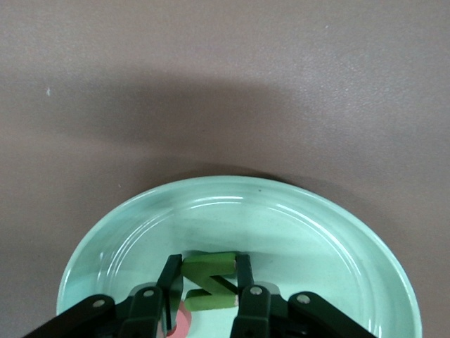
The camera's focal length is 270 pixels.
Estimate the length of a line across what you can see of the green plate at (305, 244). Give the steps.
True size ≈ 15.5 cm
Edge pixels: (83, 239), (398, 263)
Size in the image = √((398 - 83)² + (263 - 239)²) = 316 px
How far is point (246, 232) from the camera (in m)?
0.15
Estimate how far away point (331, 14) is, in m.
0.13
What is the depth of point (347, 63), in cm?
13.2
